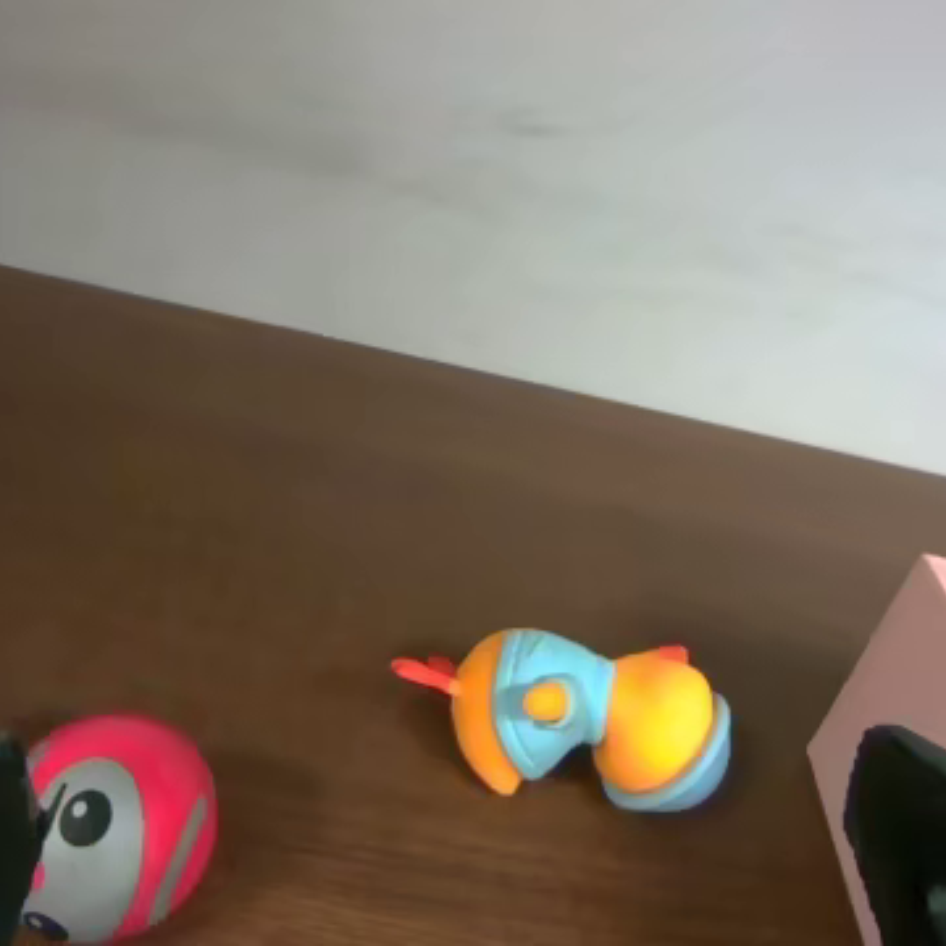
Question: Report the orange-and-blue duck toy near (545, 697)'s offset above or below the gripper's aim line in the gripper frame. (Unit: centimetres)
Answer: down by 11.8 cm

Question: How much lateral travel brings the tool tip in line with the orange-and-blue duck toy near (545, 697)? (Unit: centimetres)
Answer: right by 3.1 cm

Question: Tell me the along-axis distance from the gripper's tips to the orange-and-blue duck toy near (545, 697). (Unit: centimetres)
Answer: around 15.0 cm

